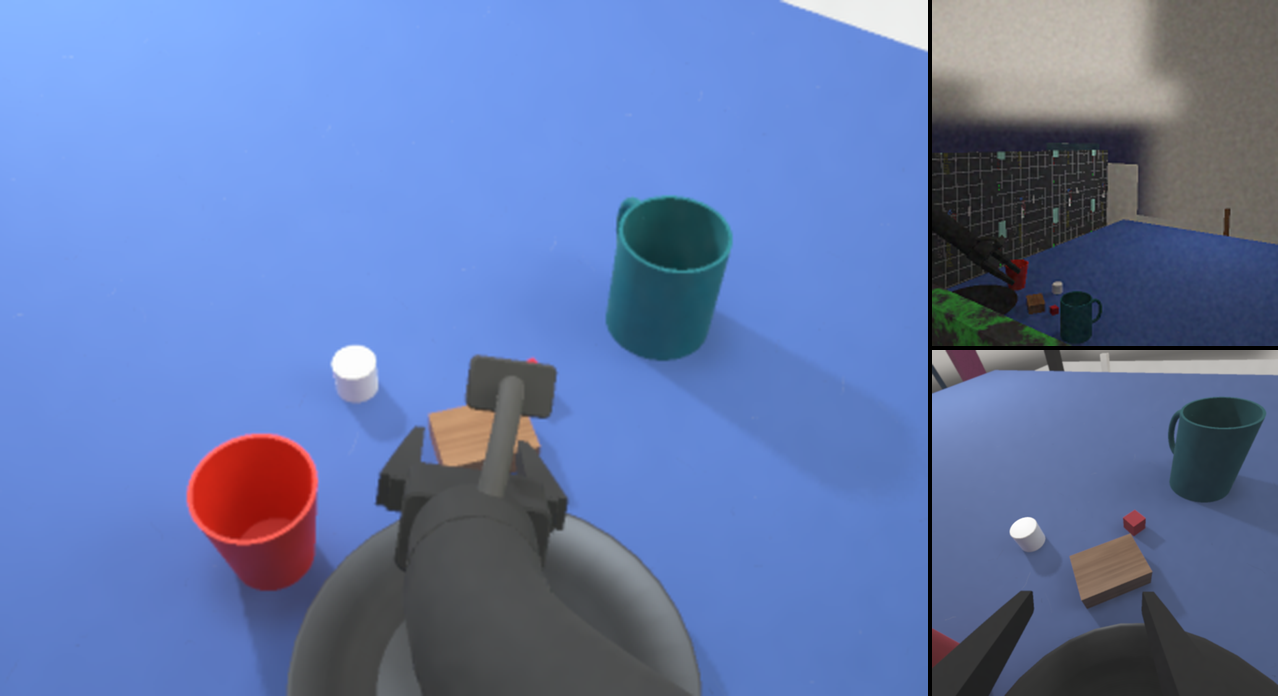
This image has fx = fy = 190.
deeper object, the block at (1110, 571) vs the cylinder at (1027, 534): The cylinder
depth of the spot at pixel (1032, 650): 19 centimetres
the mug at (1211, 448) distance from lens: 22 centimetres
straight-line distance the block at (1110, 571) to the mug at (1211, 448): 18 centimetres
